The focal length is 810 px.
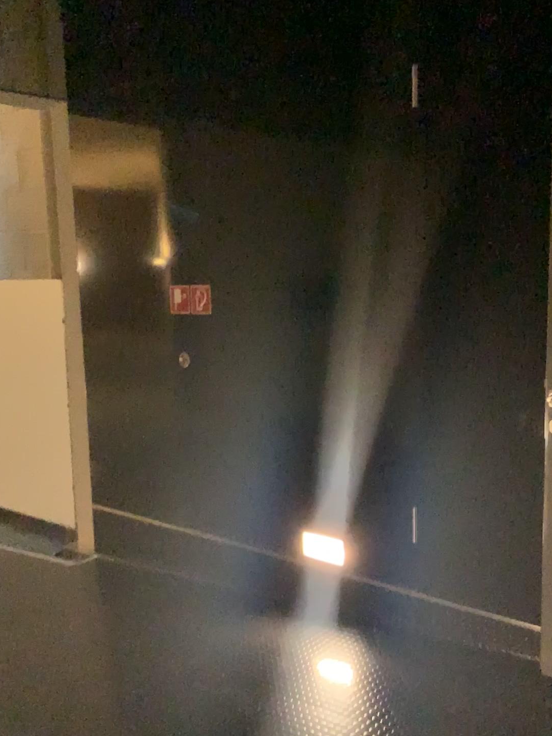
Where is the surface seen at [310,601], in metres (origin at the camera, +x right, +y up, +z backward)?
(0.17, -1.14, -3.98)

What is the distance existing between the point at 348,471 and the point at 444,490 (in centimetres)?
49

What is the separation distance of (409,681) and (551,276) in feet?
5.40

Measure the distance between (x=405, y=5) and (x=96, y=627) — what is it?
10.2 feet

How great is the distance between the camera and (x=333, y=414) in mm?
3813

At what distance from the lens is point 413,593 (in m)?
3.64

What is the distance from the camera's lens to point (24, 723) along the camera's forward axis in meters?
3.02

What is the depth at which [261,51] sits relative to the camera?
384cm

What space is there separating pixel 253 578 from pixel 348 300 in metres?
1.57

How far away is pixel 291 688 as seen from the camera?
10.6 ft

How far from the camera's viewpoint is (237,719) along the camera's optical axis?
3.00 metres

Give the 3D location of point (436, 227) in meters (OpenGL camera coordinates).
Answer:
(0.66, 0.57, -3.35)

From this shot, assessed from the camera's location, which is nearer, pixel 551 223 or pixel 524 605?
pixel 551 223

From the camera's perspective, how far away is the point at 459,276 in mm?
3309

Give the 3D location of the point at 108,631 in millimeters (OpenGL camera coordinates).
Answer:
(-800, -1258, -3851)

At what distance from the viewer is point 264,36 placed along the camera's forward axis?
381 centimetres

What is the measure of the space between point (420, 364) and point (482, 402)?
0.31 m

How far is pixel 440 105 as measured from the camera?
329 cm

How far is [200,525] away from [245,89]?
2291 mm
